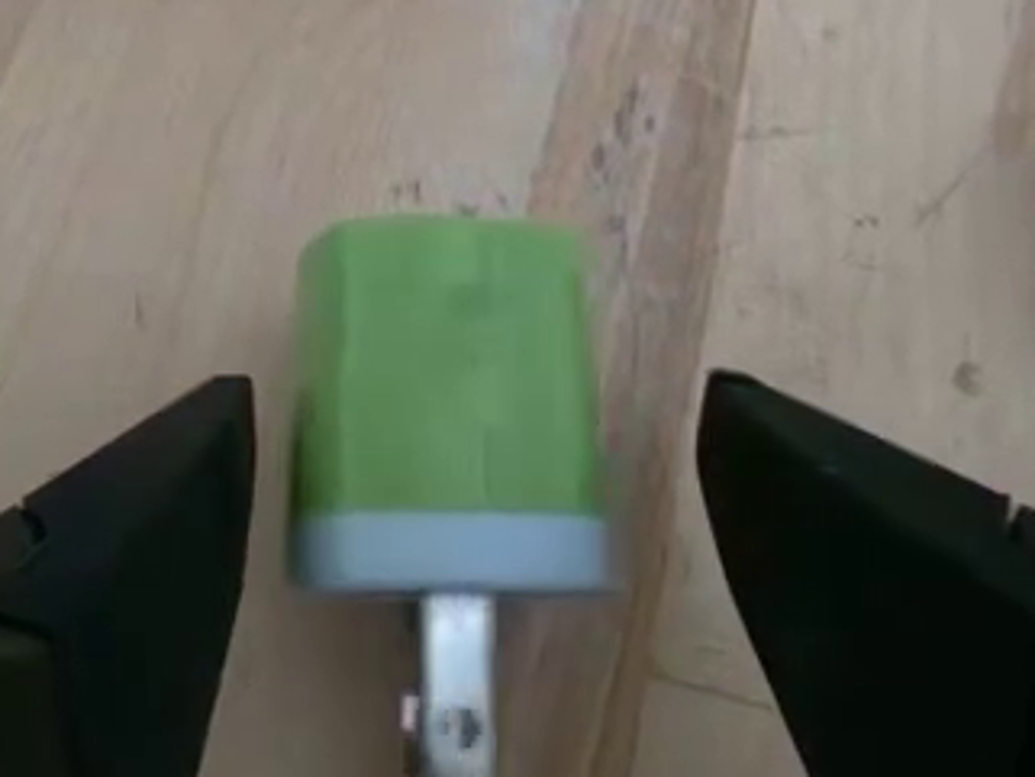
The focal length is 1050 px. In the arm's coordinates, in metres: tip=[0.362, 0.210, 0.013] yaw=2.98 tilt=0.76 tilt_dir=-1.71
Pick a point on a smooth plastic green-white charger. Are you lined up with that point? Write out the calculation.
Smooth plastic green-white charger: pixel (446, 417)
Spot straight below the gripper: (472, 413)
Offset right in the image ≈ -0.003 m
Offset up in the image ≈ -0.004 m
Image right, in the arm's axes = (cos(yaw), sin(yaw)) = (cos(2.98), sin(2.98)) = (-0.987, 0.161)
Image up, in the arm's axes = (-sin(yaw), cos(yaw)) = (-0.161, -0.987)
Move = offset right × image right + offset up × image up = -0.003 × (-0.987, 0.161) + (-0.004) × (-0.161, -0.987) = (0.004, 0.003) m
Goal = tip + move = (0.362, 0.210) + (0.004, 0.003) = (0.366, 0.213) m
Distance to move = √(0.004² + 0.003²) = 0.005 m
Lined up (within 0.02 m)? 0.005 < 0.02, so yes
